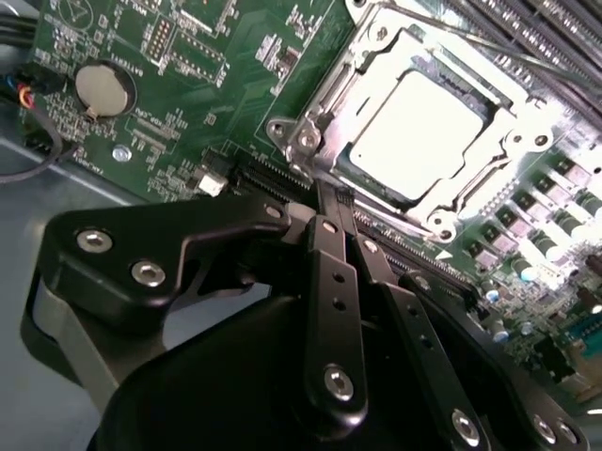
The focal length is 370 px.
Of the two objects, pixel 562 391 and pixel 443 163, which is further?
pixel 562 391

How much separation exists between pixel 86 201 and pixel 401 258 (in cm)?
14.9

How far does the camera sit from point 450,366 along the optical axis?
79mm

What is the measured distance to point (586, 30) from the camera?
0.429 ft

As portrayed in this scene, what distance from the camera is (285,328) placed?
8.1cm

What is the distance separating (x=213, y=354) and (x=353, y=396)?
0.026 m

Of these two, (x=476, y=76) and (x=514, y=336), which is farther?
(x=514, y=336)

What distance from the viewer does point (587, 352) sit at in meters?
0.204

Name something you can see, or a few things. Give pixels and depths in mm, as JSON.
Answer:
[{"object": "cpu cover", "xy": [376, 55], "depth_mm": 134}]

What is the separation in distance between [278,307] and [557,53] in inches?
5.42

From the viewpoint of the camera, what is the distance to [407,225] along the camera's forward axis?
173mm

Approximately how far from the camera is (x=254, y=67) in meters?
0.143

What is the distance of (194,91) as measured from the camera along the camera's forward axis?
0.487 ft

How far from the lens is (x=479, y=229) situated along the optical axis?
0.177 metres

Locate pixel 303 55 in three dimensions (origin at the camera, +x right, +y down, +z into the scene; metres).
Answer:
(0.001, -0.064, 0.140)

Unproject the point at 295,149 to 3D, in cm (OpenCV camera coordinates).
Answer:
(-0.2, -3.1, 15.5)

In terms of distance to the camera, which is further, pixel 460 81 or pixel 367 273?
pixel 460 81

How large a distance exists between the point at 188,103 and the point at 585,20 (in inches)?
5.85
